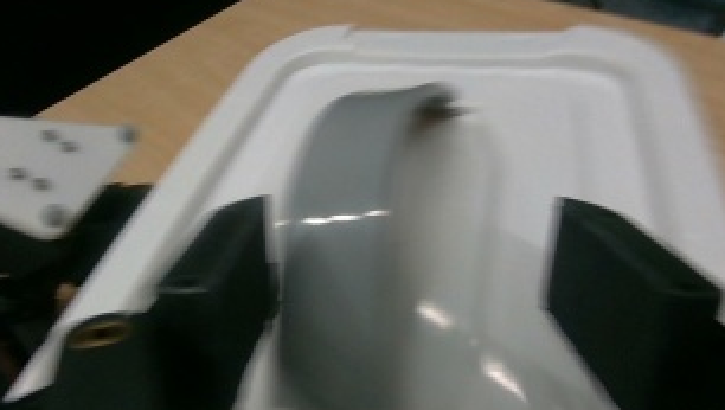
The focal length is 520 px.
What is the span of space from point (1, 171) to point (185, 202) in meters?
0.109

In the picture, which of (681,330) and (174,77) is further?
(174,77)

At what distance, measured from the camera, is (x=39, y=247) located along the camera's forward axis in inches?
7.77

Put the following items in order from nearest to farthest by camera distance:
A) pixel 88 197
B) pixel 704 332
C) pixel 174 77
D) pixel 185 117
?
1. pixel 704 332
2. pixel 88 197
3. pixel 185 117
4. pixel 174 77

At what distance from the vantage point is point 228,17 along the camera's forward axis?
1.856ft

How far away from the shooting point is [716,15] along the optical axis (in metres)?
1.635

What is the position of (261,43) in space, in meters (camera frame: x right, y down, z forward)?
(-0.100, -0.160, 0.513)

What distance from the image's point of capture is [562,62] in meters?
0.332

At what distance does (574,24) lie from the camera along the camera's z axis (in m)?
0.466

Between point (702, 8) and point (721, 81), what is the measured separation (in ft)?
5.370

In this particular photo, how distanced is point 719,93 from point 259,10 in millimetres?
441

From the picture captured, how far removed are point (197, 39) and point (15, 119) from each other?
391 mm

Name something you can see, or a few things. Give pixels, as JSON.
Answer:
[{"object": "grey handle", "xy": [380, 238]}]

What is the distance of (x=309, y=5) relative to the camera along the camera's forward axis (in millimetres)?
559

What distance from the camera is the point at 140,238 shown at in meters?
0.249

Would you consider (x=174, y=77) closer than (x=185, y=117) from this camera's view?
No

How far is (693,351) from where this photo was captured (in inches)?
2.76

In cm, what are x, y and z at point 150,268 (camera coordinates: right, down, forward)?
(-9.9, 3.0, 23.8)
